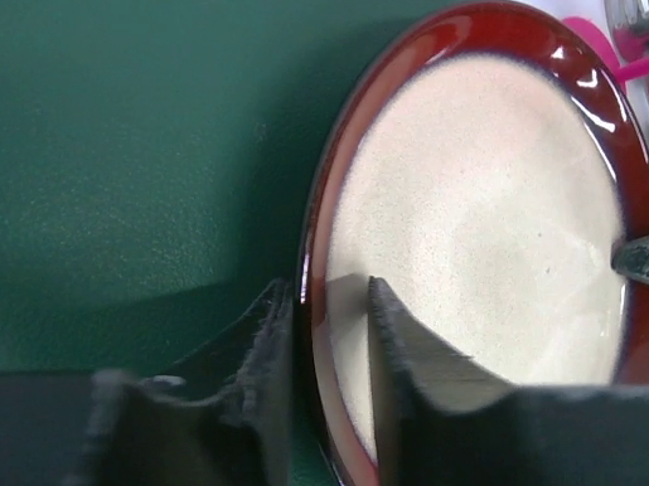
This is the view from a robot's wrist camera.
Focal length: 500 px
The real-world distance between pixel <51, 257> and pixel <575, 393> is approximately 0.121 m.
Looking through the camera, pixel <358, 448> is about 0.148 m away.
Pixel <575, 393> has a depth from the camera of 0.032 m.
